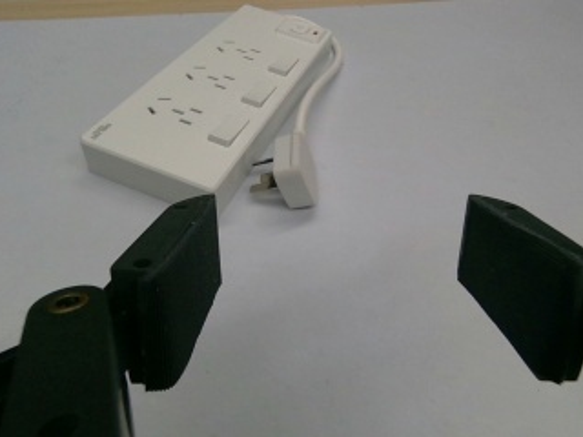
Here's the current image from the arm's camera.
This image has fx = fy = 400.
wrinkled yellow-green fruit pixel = no wrinkled yellow-green fruit visible
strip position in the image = 204,110
